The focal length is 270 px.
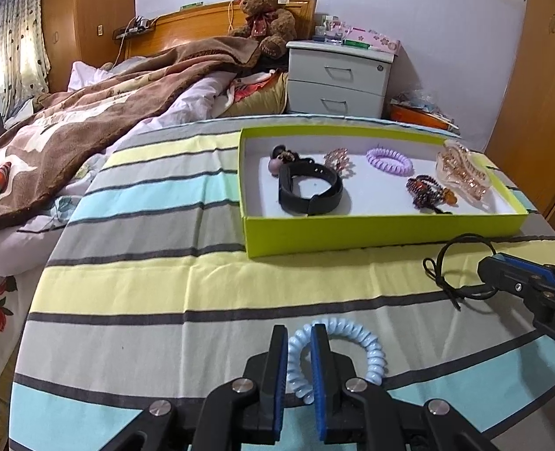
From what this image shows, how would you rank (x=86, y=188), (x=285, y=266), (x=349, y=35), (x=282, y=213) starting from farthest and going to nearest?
(x=349, y=35) → (x=86, y=188) → (x=282, y=213) → (x=285, y=266)

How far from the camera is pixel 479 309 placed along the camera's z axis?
14.7 centimetres

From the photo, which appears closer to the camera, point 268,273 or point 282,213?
point 268,273

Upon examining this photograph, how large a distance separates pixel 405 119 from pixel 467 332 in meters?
1.209

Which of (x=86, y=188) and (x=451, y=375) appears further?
(x=86, y=188)

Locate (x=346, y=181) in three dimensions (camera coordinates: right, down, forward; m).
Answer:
(0.065, -0.042, 0.248)

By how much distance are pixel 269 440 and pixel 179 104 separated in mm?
707

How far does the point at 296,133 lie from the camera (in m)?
0.278

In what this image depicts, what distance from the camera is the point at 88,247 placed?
190 mm

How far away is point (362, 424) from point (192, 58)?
1.160 metres

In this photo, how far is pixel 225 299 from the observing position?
0.514 ft

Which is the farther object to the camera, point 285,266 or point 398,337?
point 285,266

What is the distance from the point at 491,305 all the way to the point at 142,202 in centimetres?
31.0

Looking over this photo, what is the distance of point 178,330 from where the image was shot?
14.0cm

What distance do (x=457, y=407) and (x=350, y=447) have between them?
0.068 meters

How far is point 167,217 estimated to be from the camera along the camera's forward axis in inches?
8.39

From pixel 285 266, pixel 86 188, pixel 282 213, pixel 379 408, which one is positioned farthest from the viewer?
pixel 86 188

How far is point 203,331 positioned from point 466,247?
0.218 m

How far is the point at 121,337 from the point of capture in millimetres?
135

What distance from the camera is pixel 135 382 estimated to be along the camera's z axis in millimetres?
115

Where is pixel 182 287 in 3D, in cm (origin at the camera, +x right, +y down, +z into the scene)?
(-6.2, 3.9, 16.3)

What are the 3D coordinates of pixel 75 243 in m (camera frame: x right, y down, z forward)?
(-0.183, 0.009, 0.193)

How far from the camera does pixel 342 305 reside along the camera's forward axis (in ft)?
0.507
